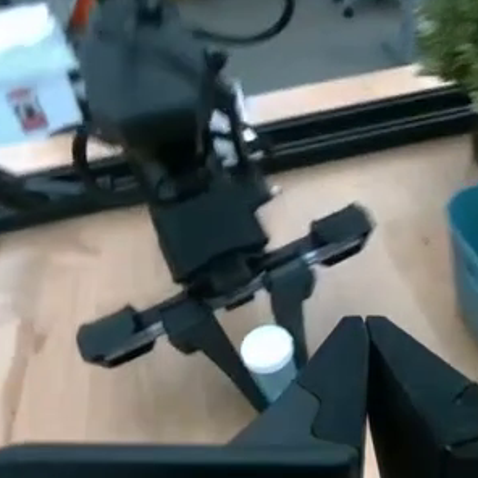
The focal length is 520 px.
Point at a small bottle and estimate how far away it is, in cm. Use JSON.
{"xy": [267, 348], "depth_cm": 25.6}
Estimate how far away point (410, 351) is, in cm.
8.6
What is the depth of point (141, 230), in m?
0.47
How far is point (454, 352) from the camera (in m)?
0.34
